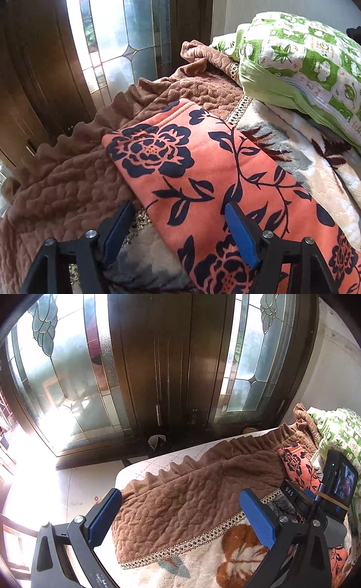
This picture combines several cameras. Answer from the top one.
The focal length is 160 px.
Prompt: 6 centimeters — is the spot at (305, 98) closer than that to the camera?
Response: No

Prompt: From where the camera stands, is the spot at (208, 114) or the floral garment at (216, 185) closer? Answer in a sentence.
Response: I'd say the floral garment at (216, 185).

Prompt: distance from camera to the spot at (236, 96)? No need to be exact. Tell me briefly.
Response: Estimated at 21 centimeters.

